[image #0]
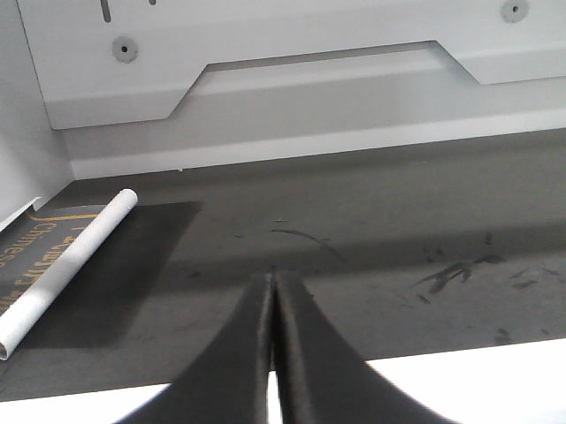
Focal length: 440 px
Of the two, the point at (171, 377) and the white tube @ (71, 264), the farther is the white tube @ (71, 264).
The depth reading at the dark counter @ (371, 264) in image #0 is 55.3 cm.
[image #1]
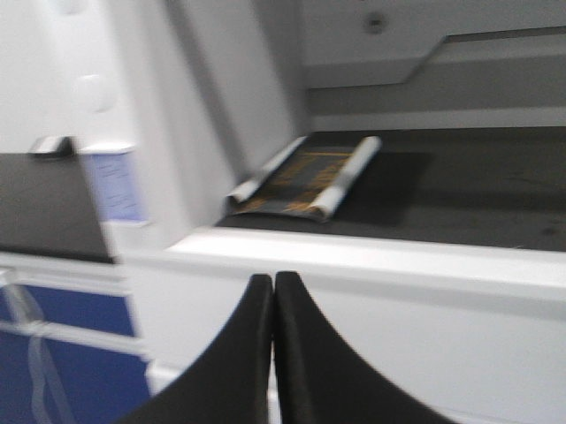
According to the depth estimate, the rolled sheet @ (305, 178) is 87.6 cm from the camera.
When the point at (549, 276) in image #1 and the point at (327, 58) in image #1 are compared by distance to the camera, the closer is the point at (549, 276) in image #1.
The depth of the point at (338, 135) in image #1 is 123.2 cm.
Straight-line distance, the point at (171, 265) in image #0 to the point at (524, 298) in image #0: 42.7 cm.
